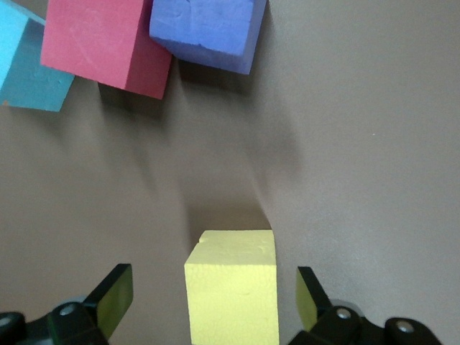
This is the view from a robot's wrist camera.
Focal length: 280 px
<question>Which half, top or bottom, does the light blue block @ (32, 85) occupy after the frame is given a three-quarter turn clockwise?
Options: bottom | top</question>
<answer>bottom</answer>
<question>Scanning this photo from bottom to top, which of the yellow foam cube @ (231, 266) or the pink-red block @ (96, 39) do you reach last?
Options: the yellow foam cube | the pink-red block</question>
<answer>the pink-red block</answer>
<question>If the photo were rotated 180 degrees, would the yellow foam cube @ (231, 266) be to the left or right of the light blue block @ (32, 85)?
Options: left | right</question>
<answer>left</answer>
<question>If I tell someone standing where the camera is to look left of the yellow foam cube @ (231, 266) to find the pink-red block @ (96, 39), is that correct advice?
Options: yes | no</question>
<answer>yes</answer>
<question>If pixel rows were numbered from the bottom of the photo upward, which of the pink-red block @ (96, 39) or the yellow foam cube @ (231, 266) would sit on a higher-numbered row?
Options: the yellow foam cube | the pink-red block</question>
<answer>the pink-red block</answer>
